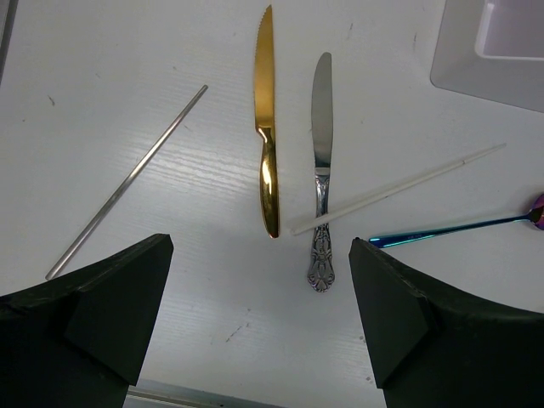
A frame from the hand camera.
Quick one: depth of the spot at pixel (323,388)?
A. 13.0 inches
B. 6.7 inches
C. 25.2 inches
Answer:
A
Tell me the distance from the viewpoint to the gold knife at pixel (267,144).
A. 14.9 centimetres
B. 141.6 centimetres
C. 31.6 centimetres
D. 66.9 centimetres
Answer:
C
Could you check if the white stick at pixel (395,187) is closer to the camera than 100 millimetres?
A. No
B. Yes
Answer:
A
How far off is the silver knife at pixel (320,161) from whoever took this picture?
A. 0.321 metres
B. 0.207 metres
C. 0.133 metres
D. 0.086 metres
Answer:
A
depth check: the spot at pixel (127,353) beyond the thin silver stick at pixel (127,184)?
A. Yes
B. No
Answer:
B
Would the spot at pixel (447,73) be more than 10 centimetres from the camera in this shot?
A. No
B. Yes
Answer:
B
